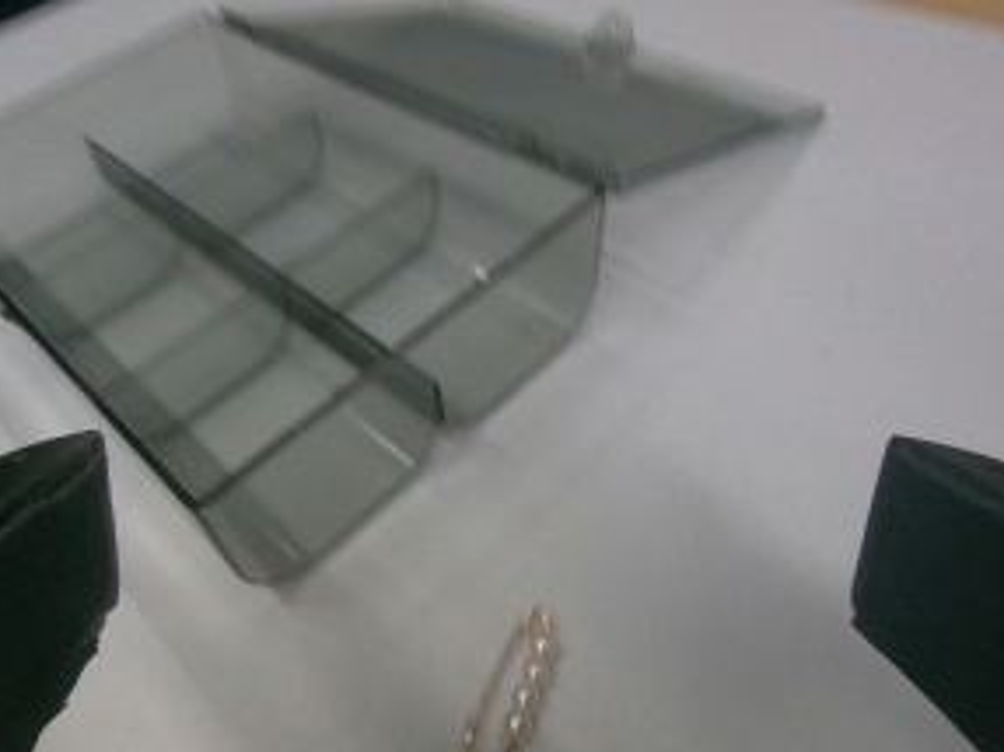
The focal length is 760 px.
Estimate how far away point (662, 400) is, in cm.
19.7
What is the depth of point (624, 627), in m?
0.162
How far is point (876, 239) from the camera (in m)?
0.222
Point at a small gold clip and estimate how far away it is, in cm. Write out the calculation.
Location: (536, 627)
Edge pixels: (486, 683), (536, 708)
Size in pixels = √((536 − 486)² + (708 − 683)²) = 56 px
Physical size ≈ 1.1 cm
Depth = focal length × physical size ÷ size in pixels = 760 × 1.1 ÷ 56 = 14.9 cm
